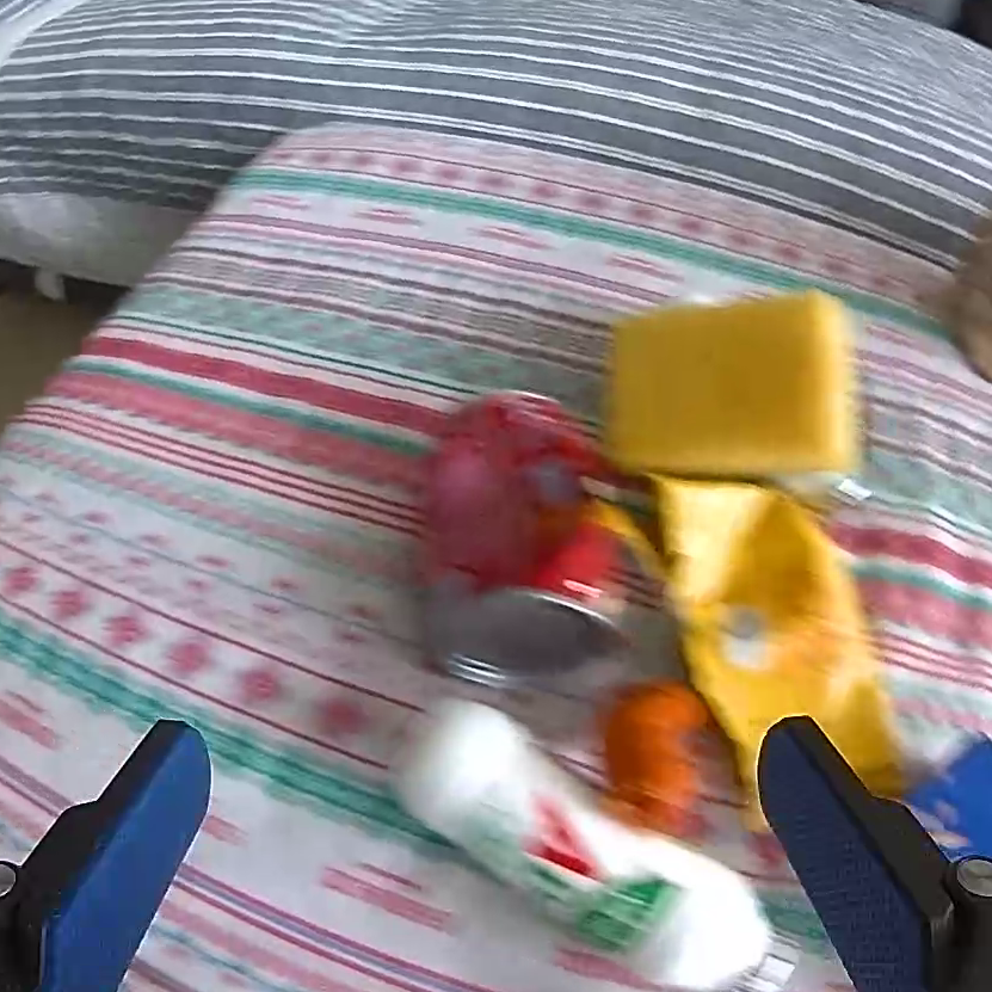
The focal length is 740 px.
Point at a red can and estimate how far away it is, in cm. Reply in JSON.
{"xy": [524, 572], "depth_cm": 20.3}
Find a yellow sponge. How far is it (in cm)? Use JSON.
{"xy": [743, 389], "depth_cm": 23.3}
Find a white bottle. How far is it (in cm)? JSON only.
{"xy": [636, 895], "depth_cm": 16.0}
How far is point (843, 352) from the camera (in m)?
0.223
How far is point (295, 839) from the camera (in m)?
0.198
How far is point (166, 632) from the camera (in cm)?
23.6
